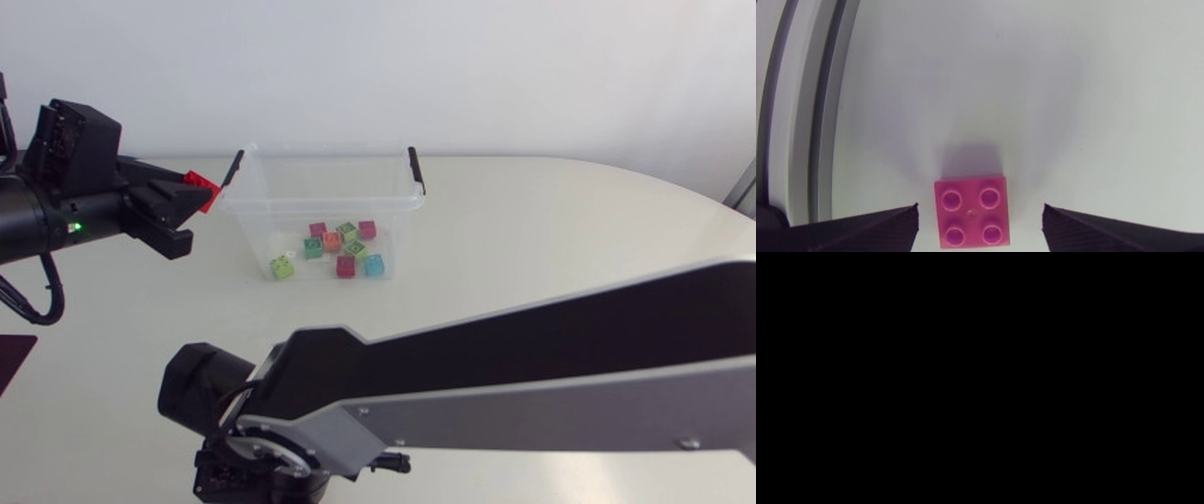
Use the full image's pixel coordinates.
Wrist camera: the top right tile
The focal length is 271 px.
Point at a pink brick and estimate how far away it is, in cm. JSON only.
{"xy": [972, 214], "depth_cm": 11.4}
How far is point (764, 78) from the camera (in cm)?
9.8
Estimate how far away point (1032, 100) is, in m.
0.136
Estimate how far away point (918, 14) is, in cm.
13.9
